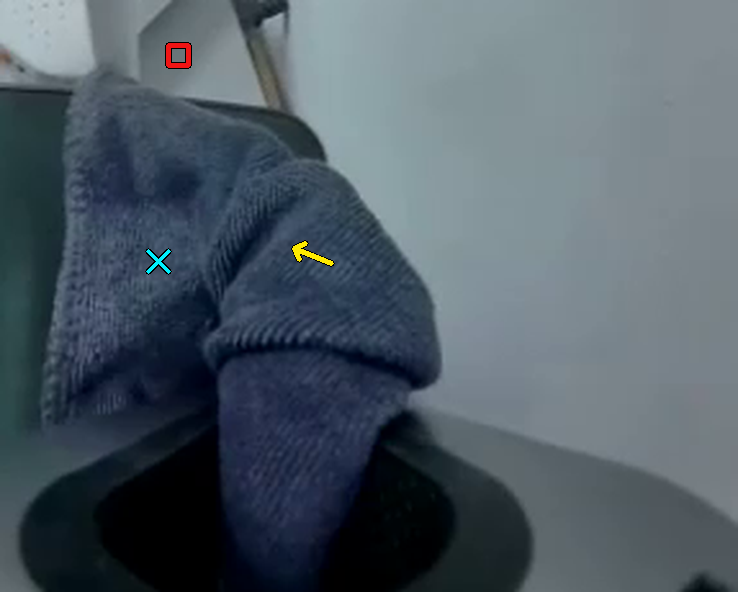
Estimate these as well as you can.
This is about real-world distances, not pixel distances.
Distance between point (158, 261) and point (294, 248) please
About 1.3 in.
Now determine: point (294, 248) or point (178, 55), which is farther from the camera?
Point (178, 55).
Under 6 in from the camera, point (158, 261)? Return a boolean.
True
